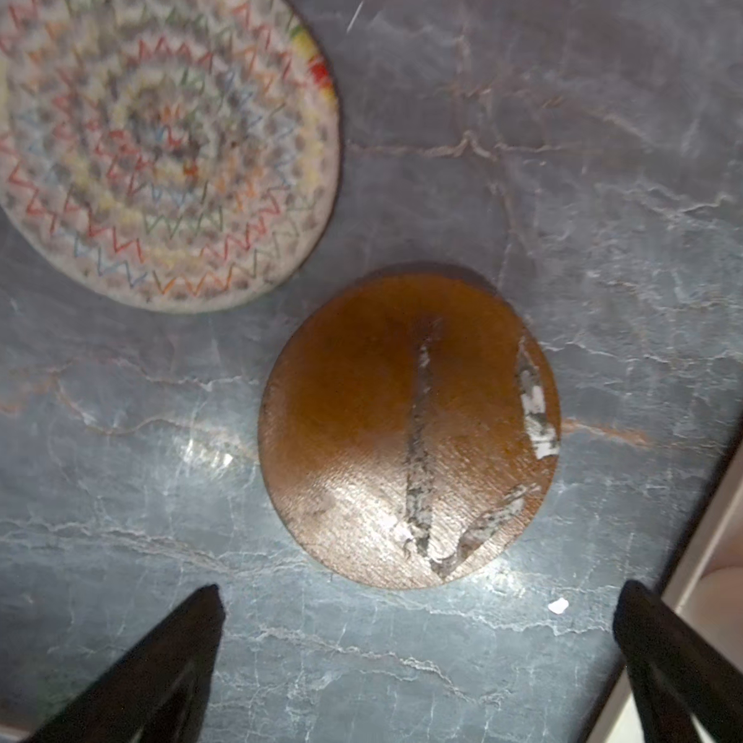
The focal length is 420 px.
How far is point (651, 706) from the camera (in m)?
0.083
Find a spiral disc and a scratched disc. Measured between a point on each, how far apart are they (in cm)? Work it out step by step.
Spiral disc: at (151, 147), depth ≈ 13.0 cm
Scratched disc: at (375, 412), depth ≈ 14.8 cm
Offset in the image plane ≈ 10.4 cm
Depth offset = 14.8 − 13.0 = 1.8 cm
Total distance = √(offset in the image plane² + depth offset²) = √(10.4² + 1.8²) = 10.6 cm
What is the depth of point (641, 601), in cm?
8.7
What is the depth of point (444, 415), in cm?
15.2
